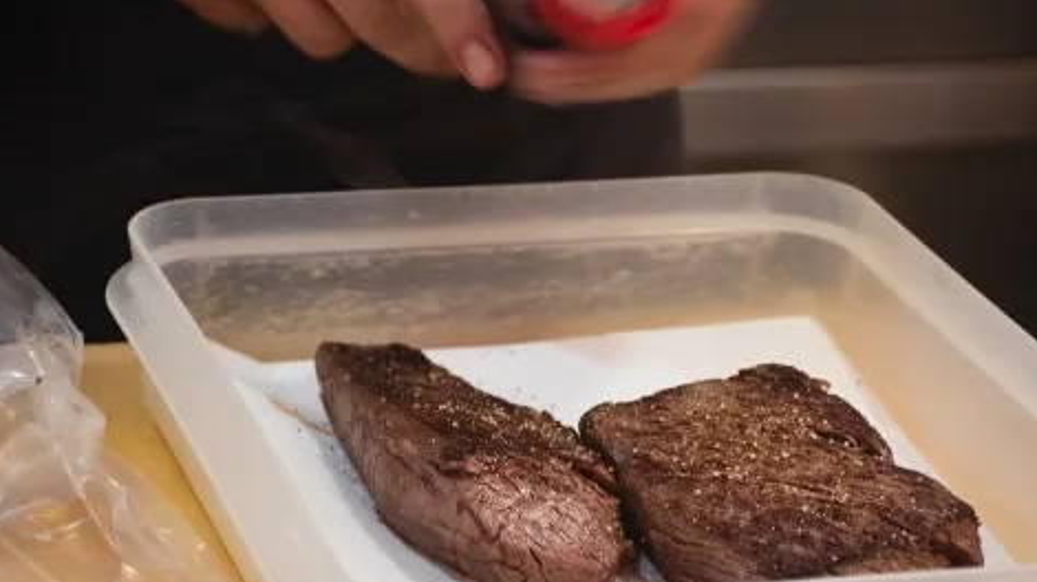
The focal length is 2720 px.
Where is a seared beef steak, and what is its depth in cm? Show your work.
Location: (771, 483)
Opposite edges: (585, 439), (978, 532)
Size in pixels = sqrt((978 - 585)^2 + (532 - 439)^2) = 404 px
True size: about 14.6 cm
Distance = focal length * true size / size in pixels = 2720 * 14.6 / 404 = 98.3 cm
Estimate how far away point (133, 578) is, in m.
0.94
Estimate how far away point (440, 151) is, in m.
1.28
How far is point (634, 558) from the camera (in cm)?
98.2
